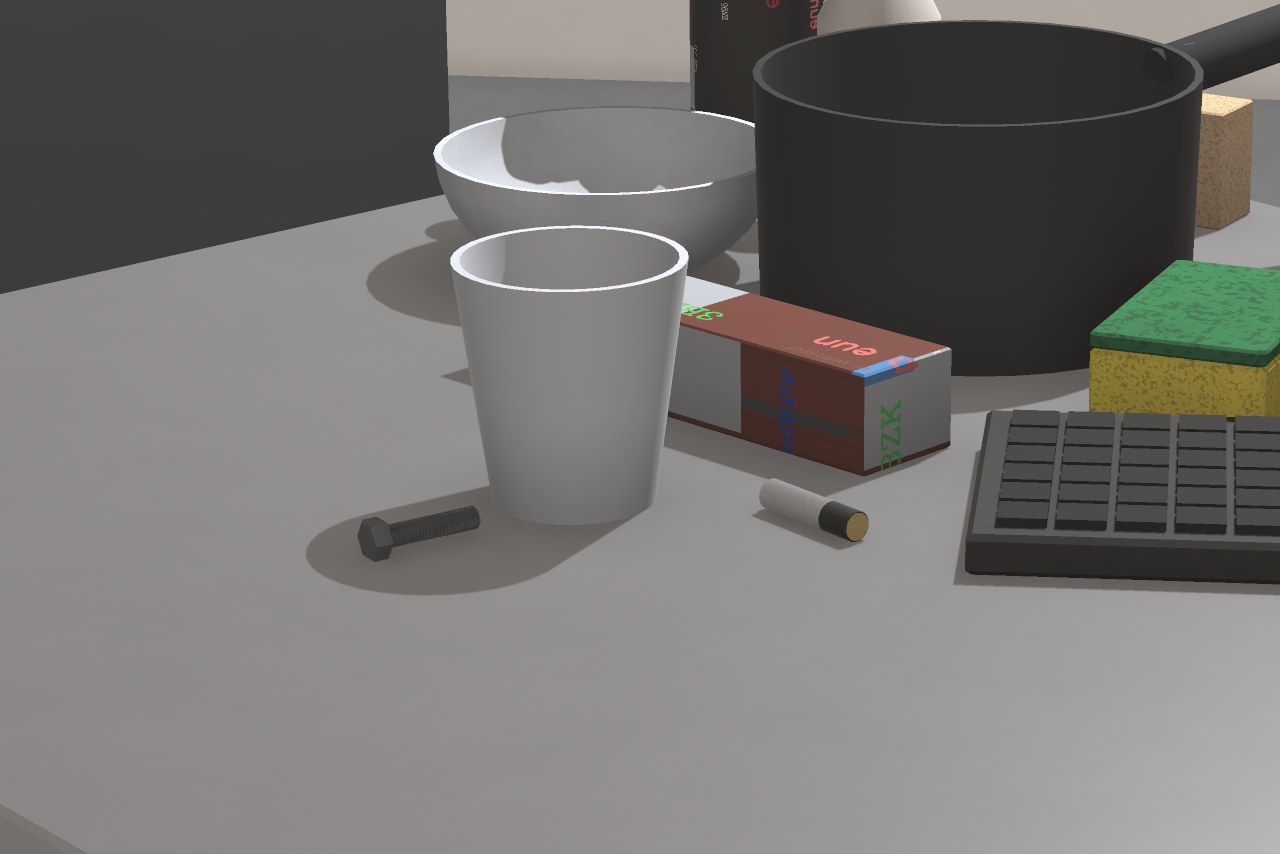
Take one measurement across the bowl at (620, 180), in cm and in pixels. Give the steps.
Real size ≈ 13.2 cm
Edges: (433, 154), (756, 200)
Size in pixels = sqrt((756 - 433)^2 + (200 - 154)^2) = 326 px
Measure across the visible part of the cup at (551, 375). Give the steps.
Real size ≈ 6.7 cm
Edges: (470, 375), (672, 375)
Size in pixels = 672 - 470 = 202 px
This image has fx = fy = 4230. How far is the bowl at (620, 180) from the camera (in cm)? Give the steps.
Distance from the camera = focal length * real size / size in pixels = 4230 * 13.2 / 326 = 171.3 cm
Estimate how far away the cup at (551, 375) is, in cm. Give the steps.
Distance from the camera = focal length * real size / size in pixels = 4230 * 6.7 / 202 = 140.3 cm
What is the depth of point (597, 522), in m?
1.406
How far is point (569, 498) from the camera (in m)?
1.400
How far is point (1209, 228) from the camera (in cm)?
173.5
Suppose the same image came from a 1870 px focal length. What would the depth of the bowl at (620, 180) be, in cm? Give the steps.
Distance from the camera = focal length * real size / size in pixels = 1870 * 13.2 / 326 = 75.7 cm
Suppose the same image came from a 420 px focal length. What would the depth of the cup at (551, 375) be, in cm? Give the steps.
Distance from the camera = focal length * real size / size in pixels = 420 * 6.7 / 202 = 13.9 cm
